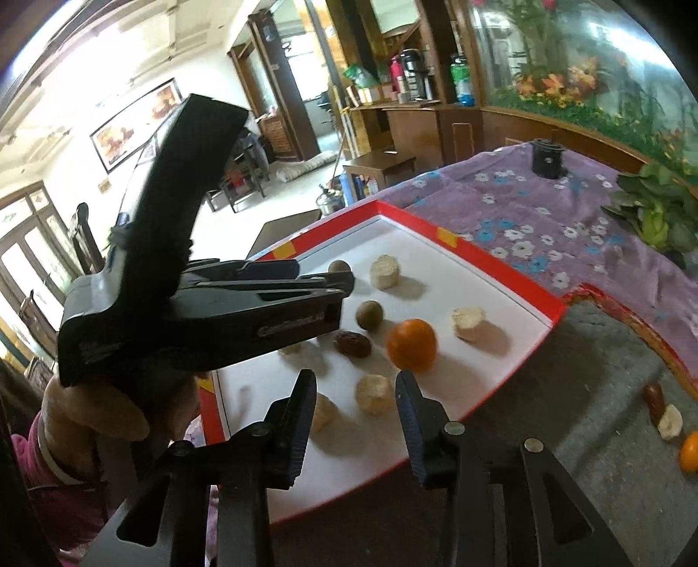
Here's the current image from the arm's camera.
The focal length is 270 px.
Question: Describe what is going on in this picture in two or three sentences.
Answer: A shallow white tray with a red rim holds pale cut chunks, a round orange fruit and a few small brown and green items. Black gripper jaws are in the foreground, and a hand at the left holds a black gripper-like device over the tray. Behind it is a bright room with a patterned cloth, plants, and wooden doors and furniture.

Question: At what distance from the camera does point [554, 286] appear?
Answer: 20.2 centimetres.

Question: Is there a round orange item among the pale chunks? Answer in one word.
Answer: Yes

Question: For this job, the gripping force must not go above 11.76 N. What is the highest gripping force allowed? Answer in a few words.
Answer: 11.76 N

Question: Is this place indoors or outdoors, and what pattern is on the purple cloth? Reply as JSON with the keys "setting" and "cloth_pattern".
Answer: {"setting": "indoors", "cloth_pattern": "flowers"}

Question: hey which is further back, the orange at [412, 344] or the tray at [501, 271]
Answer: Probably the tray.

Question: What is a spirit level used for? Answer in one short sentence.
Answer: It shows whether a surface is level or upright.

